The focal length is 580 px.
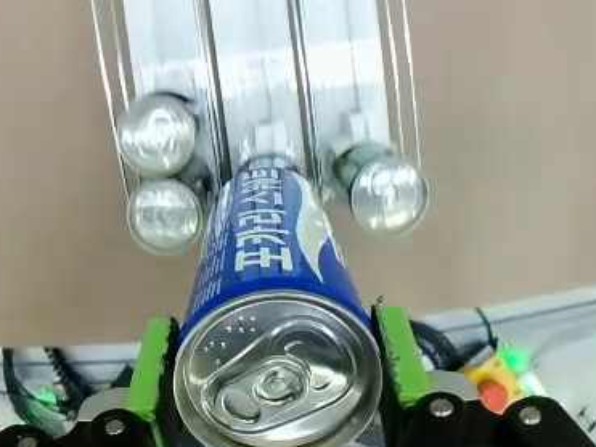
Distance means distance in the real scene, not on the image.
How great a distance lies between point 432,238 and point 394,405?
0.44 meters

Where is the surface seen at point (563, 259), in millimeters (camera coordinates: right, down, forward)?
(273, 40, 557)

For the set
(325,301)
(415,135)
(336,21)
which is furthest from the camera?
(415,135)

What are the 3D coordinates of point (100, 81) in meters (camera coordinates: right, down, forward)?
(-0.171, -0.123, 0.475)

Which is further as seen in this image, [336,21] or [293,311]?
[336,21]

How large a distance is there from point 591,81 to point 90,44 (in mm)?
470

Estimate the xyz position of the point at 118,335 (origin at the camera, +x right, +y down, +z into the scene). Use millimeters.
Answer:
(-174, 111, 544)

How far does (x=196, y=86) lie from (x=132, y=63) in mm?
59

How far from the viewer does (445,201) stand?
20.83 inches

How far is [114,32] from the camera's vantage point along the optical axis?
46.4cm

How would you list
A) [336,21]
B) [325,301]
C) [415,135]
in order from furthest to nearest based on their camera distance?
[415,135] → [336,21] → [325,301]

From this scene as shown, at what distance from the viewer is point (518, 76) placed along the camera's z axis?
50.2 centimetres

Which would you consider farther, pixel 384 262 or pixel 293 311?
pixel 384 262

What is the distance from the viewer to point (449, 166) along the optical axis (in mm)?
520

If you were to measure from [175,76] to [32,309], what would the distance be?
271 mm

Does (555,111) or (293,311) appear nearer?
(293,311)

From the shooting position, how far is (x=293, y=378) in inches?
5.10

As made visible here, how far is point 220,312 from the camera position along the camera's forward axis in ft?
0.42

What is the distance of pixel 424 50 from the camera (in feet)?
1.60

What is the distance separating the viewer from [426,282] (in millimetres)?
550

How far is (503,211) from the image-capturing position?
1.760ft

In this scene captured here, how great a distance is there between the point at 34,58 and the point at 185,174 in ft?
0.65
